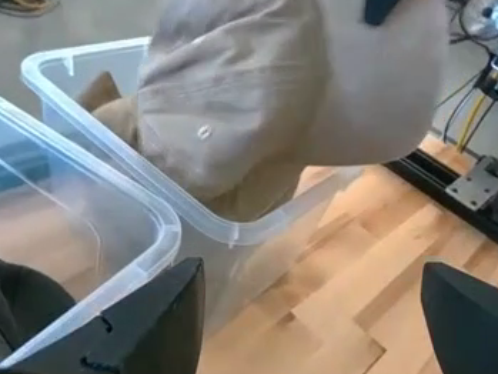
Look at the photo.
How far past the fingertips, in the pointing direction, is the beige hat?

21.2 centimetres

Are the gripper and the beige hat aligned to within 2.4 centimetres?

no

